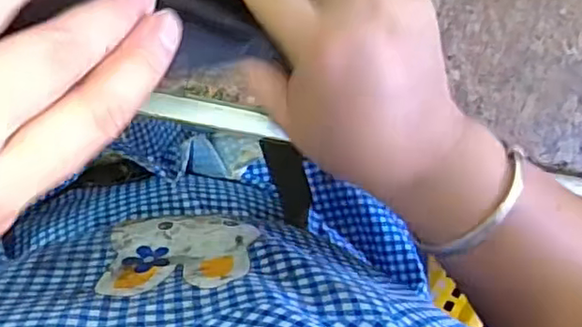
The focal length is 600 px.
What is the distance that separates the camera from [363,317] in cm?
21.6

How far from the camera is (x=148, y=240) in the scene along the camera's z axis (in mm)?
280

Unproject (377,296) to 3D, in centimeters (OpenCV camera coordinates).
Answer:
(3.3, 5.2, 23.3)

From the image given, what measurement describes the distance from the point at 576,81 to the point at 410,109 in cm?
19.2

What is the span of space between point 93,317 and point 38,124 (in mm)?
78

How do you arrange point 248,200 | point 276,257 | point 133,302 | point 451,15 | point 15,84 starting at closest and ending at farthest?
point 15,84 → point 133,302 → point 276,257 → point 451,15 → point 248,200

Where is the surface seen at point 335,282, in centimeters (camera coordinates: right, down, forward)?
(1.7, 4.7, 23.5)

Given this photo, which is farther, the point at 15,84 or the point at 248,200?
the point at 248,200

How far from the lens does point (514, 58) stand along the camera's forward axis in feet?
1.221

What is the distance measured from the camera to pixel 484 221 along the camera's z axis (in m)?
0.258

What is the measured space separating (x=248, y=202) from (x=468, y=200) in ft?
0.561

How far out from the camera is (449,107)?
26.1cm

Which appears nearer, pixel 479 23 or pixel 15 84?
pixel 15 84

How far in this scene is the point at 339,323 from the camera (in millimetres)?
212

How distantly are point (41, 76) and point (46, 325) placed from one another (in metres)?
0.087

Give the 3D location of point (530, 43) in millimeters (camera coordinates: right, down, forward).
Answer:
(147, -73, 374)

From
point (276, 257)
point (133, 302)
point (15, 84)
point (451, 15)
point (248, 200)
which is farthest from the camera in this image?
point (248, 200)

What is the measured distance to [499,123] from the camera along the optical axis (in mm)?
370

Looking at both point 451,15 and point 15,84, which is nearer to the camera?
point 15,84

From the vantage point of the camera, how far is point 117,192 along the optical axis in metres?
0.394

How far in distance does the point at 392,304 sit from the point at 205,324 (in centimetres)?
7.4

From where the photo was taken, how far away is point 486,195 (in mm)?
254
